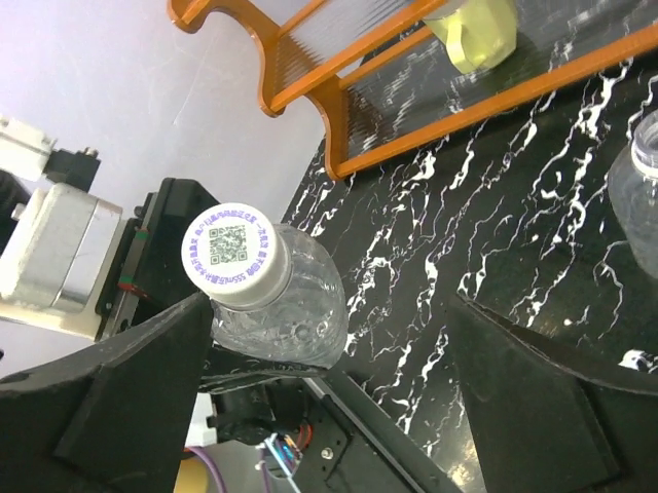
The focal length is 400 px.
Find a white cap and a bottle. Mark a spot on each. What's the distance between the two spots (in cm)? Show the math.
White cap: at (236, 259), depth ~ 11.5 cm
Bottle: at (270, 279), depth ~ 12.0 cm
Gap in the image plane ~ 1.1 cm
Depth gap = 12.0 - 11.5 = 0.5 cm
Distance = sqrt(gap in the image plane**2 + depth gap**2) = sqrt(1.1**2 + 0.5**2) = 1.2 cm
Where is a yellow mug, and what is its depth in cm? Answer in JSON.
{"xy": [476, 33], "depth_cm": 41.8}
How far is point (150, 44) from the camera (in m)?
0.554
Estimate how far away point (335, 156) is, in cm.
62.0
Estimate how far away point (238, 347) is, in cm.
16.2
